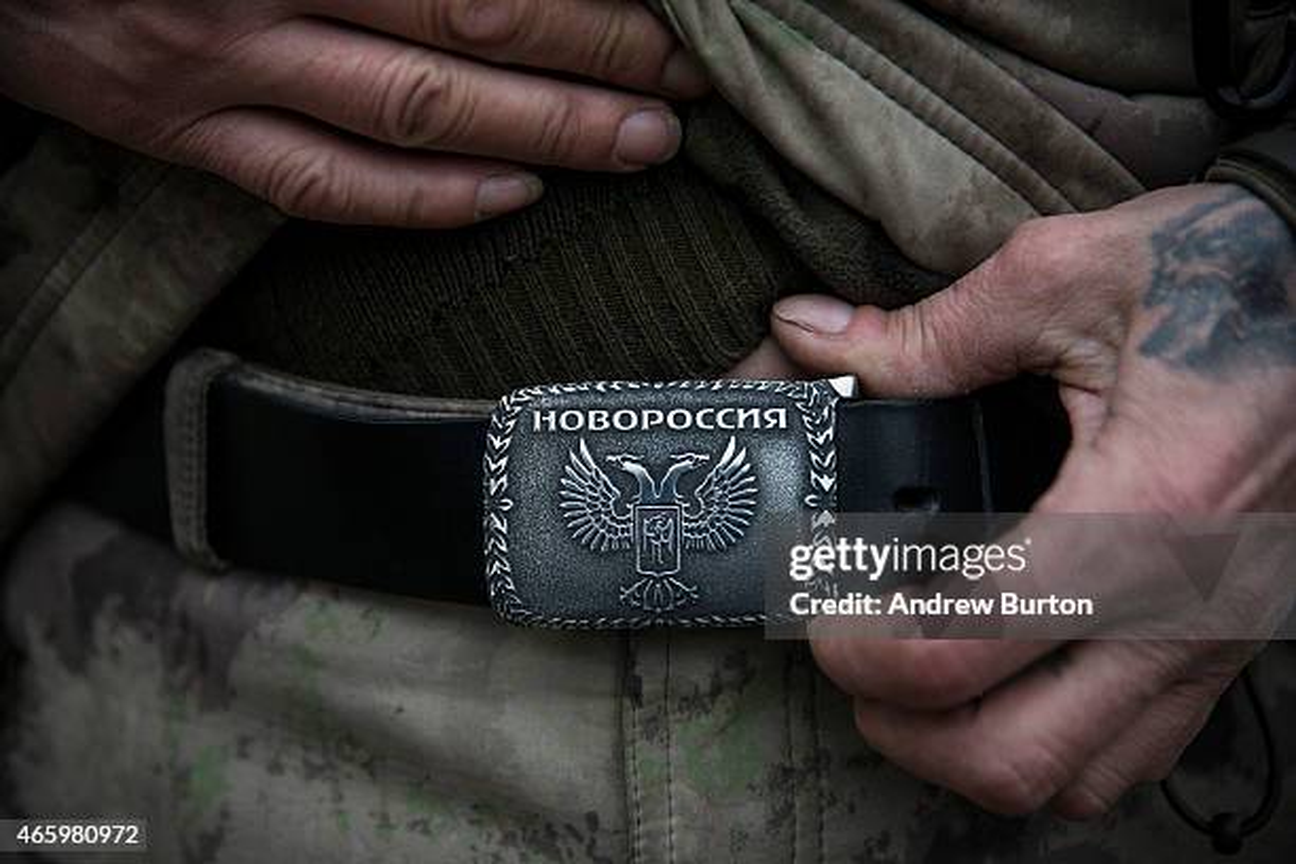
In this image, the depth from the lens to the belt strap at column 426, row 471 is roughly 409 mm.
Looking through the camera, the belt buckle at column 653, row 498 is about 392 mm away.
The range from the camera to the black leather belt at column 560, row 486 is 395 mm.
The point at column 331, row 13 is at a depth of 398 mm.
